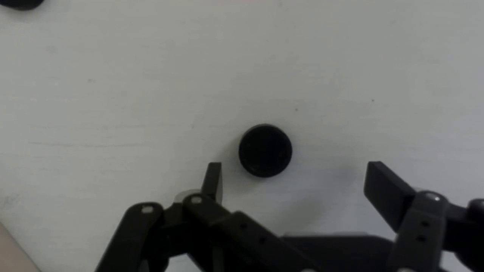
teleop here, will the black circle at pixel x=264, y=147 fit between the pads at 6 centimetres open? Yes.
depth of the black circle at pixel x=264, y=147 16.4 centimetres.
